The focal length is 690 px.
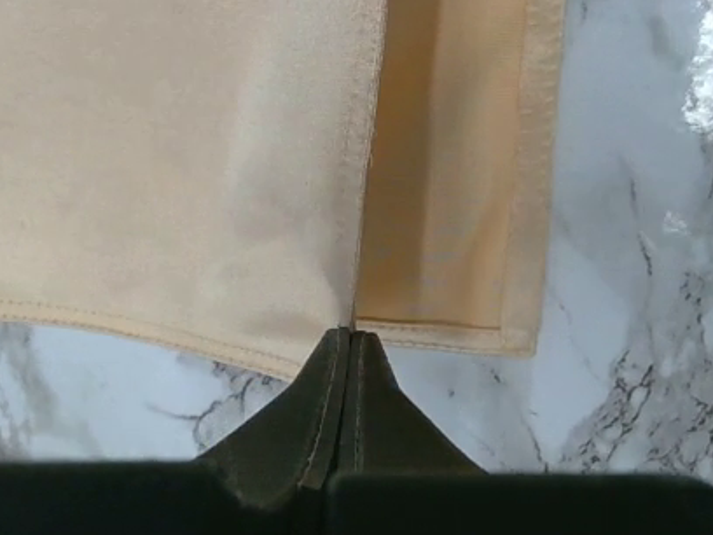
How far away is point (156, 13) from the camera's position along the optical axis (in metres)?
0.158

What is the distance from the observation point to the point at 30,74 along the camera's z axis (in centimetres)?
17.4

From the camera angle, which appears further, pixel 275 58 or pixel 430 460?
pixel 275 58

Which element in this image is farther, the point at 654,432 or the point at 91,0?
the point at 654,432

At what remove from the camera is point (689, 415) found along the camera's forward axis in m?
0.187

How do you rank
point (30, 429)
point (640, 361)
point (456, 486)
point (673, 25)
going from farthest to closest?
point (30, 429), point (640, 361), point (673, 25), point (456, 486)

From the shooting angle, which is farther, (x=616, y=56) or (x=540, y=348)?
(x=540, y=348)

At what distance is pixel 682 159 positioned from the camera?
0.501 ft

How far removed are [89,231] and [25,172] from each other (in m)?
0.023

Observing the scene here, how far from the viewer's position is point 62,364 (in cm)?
23.3

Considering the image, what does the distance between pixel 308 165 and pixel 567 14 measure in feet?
0.216

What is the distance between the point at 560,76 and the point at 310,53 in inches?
2.17

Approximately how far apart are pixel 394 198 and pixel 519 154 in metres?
0.033

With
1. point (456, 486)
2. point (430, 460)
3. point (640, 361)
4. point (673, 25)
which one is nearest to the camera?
point (456, 486)

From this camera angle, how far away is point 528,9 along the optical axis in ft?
0.467

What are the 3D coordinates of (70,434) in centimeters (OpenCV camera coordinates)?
(-10.3, 6.0, 25.0)

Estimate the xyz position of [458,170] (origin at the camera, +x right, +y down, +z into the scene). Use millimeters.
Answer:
(25, -23, 164)

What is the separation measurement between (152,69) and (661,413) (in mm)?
163

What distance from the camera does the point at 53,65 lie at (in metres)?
0.171

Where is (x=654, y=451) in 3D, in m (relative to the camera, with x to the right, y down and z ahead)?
(0.087, 0.054, 0.196)

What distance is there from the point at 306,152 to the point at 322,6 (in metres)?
0.033

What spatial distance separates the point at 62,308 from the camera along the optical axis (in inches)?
8.29

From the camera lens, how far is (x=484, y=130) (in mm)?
157
